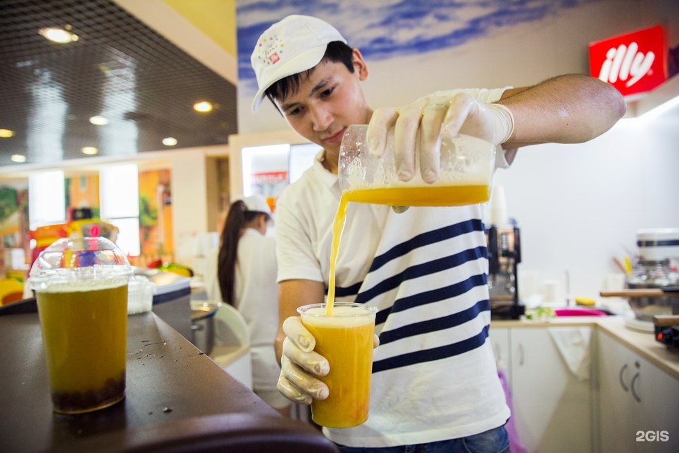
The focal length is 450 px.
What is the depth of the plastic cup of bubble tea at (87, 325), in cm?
60.4
